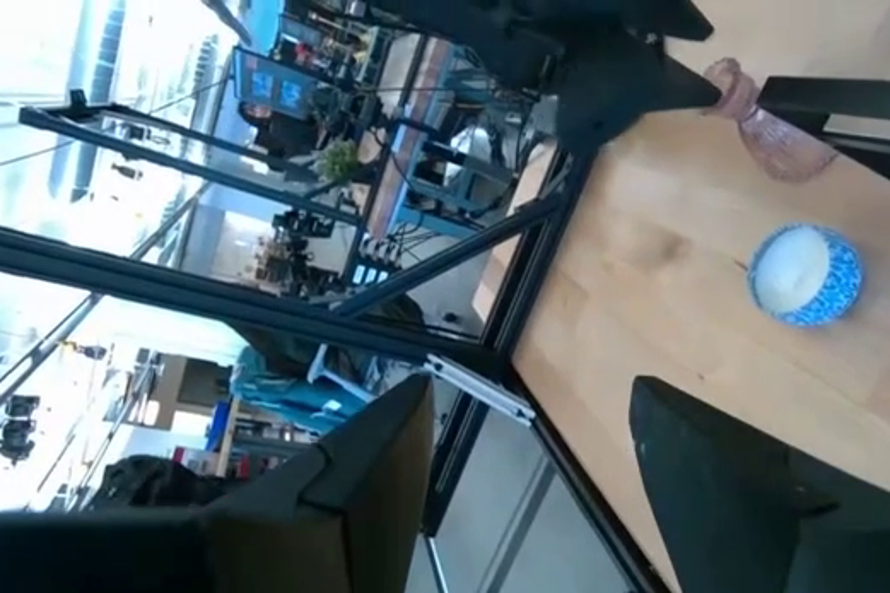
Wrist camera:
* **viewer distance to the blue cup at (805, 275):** 13.0 inches
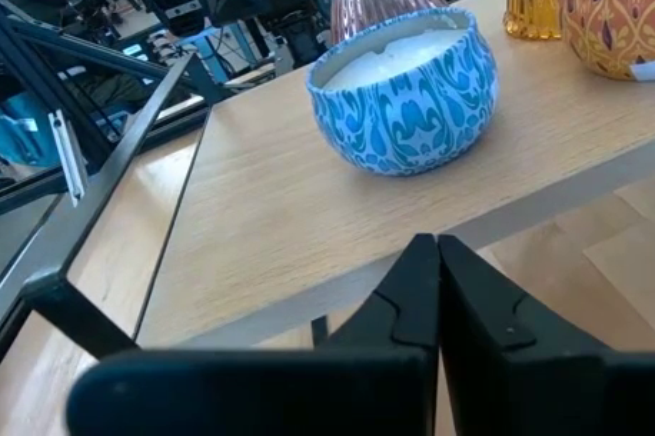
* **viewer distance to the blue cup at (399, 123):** 5.2 inches
